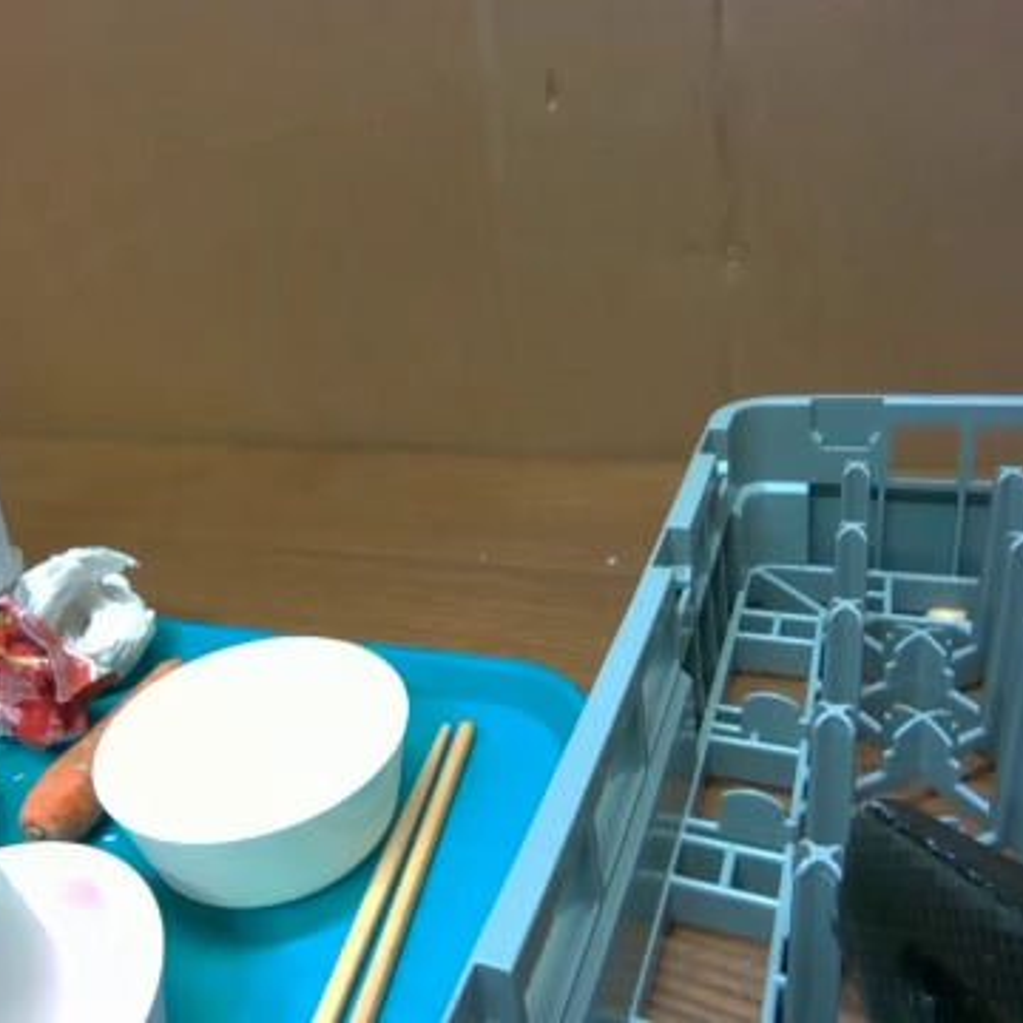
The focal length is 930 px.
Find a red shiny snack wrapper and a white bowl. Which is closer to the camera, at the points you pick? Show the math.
Red shiny snack wrapper: at (7, 683), depth ≈ 45.5 cm
White bowl: at (248, 762), depth ≈ 34.4 cm
Comparison: 34.4 < 45.5
Closer to the camera: white bowl
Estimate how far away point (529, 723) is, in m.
0.40
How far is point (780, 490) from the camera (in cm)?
43.1
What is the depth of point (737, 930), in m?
0.29
